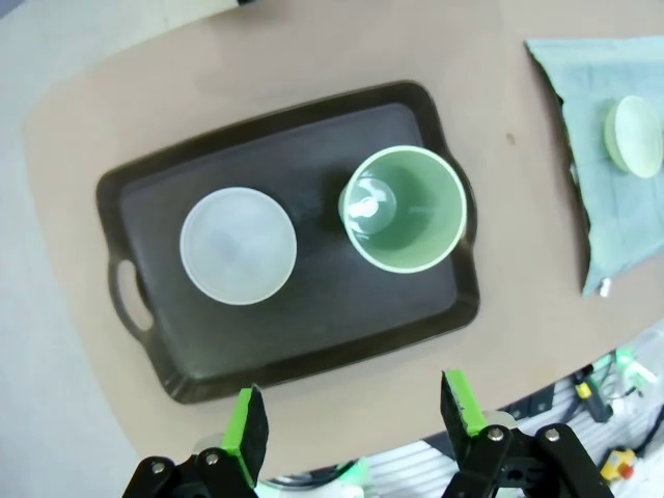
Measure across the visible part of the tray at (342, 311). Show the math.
Actual span ≈ 29.6 cm
Edges: (255, 118), (326, 369)
Apparent span = sqrt((326 - 255)^2 + (369 - 118)^2) = 261 px
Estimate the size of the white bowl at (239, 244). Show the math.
Actual span ≈ 12.1 cm
Edges: (238, 188), (238, 304)
Apparent span = 304 - 188 = 116 px
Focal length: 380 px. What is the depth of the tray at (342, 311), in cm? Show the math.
Distance from the camera = focal length * actual span / apparent span = 380 * 29.6 / 261 = 43.1 cm
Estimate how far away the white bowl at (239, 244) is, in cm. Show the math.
Distance from the camera = focal length * actual span / apparent span = 380 * 12.1 / 116 = 39.6 cm
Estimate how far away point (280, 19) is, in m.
0.38
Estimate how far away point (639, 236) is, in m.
0.43
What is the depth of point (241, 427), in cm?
10.8
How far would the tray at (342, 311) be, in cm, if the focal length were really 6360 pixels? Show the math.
Distance from the camera = focal length * actual span / apparent span = 6360 * 29.6 / 261 = 721.3 cm
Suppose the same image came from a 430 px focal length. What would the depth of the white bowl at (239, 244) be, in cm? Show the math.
Distance from the camera = focal length * actual span / apparent span = 430 * 12.1 / 116 = 44.9 cm
